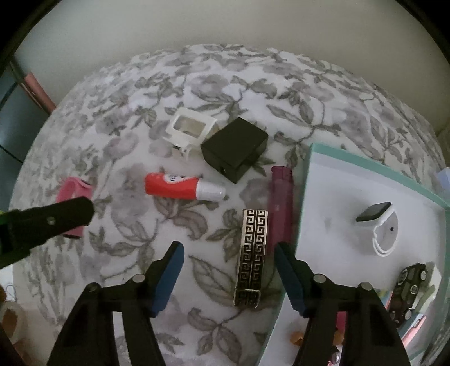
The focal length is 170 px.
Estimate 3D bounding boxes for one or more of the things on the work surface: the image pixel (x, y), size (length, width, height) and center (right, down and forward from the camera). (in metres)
black box: [232, 150]; [0.054, 0.042, 0.028]; [0.011, -0.030, 0.161] m
red glue tube: [181, 187]; [0.073, 0.019, 0.023]; [-0.037, 0.006, 0.153] m
white plastic frame: [182, 143]; [0.053, 0.044, 0.028]; [-0.035, -0.048, 0.174] m

